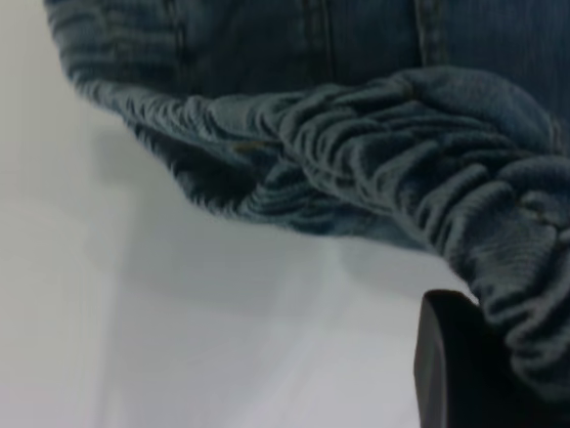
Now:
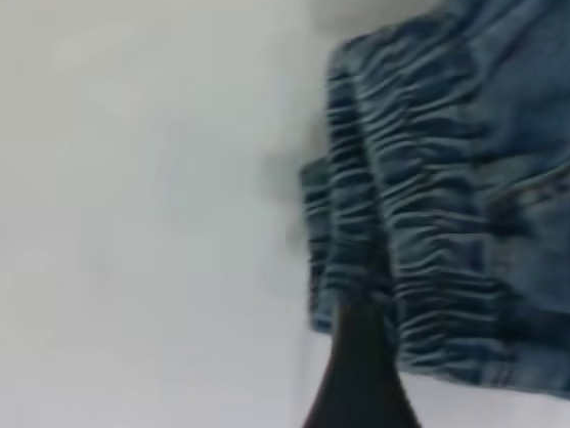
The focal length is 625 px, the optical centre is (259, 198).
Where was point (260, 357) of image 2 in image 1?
[12, 180]
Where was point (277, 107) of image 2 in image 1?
out of view
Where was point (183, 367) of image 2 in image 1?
out of view
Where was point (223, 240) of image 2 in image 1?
out of view
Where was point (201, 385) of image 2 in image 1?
out of view
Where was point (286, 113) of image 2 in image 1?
out of view
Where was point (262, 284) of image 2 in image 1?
[11, 85]
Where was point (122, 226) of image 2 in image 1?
out of view
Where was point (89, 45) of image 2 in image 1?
out of view
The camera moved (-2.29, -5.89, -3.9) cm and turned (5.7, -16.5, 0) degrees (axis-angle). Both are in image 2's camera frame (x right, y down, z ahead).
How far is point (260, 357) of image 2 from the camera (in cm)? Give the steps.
Same point in image 1: (12, 180)
Lens distortion: small
Without the rotation = (12, 180) rotated by (-5.7, 16.5, 0) degrees = (203, 242)
Shift in y = 242 - 357 = -115 px
Pixels from centre = 242 - 198 = 44 px
Depth = (focal length * move down - pixels from centre * move ahead) / shift = (625 * (-5.89) - 44 * (-3.9)) / (-115) = (-3681.25 - (-171.6)) / (-115) = -3509.65 / (-115) = 30.5 cm
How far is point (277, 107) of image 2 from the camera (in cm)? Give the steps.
Same point in image 1: out of view, so can't triangulate
Depth by eye ~ 28.5 cm
